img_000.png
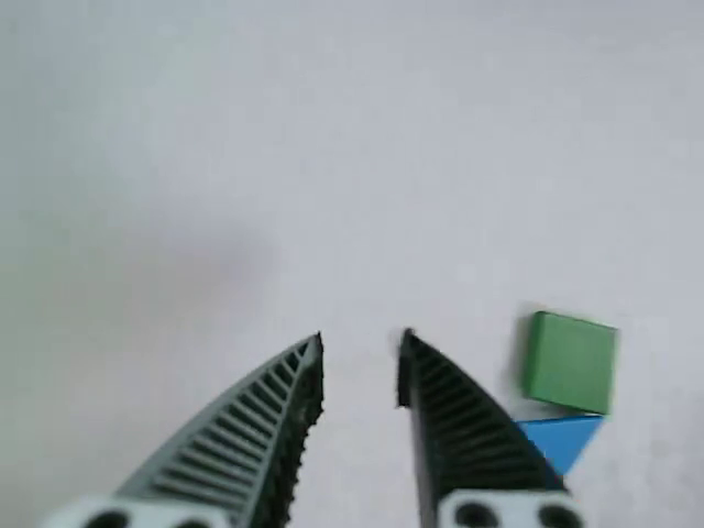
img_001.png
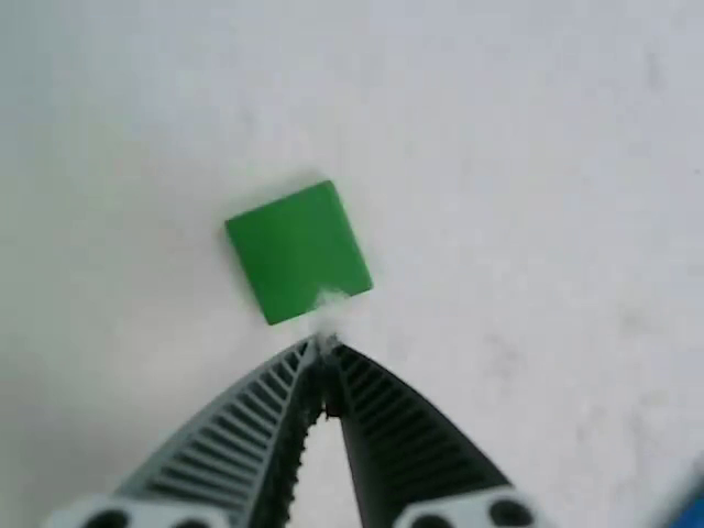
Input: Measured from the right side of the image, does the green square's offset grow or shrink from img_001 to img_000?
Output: shrink
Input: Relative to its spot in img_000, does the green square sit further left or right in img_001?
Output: left
